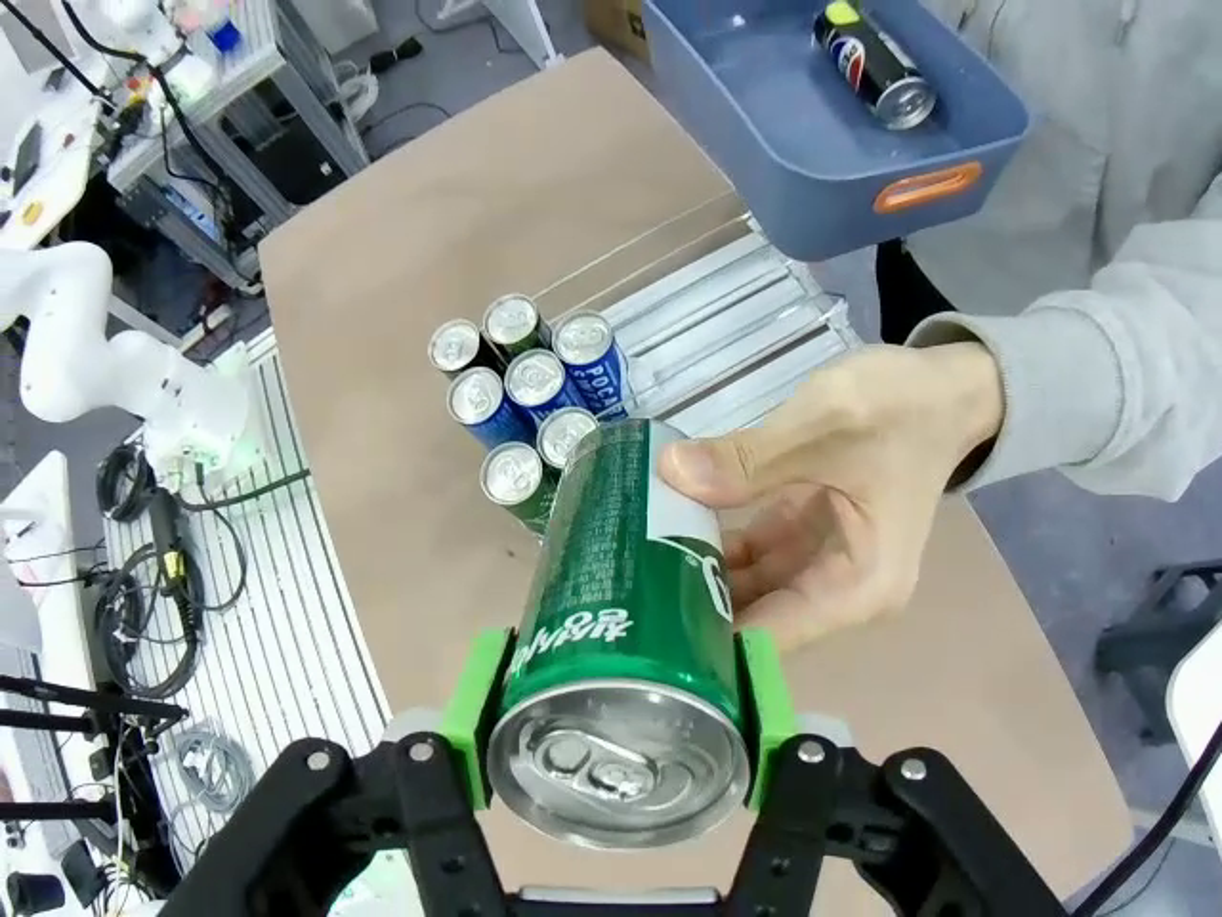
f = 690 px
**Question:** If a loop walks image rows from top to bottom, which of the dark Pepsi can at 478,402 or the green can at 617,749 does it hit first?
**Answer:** the dark Pepsi can

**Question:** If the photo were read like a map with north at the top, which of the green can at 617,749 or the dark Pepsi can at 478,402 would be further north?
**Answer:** the dark Pepsi can

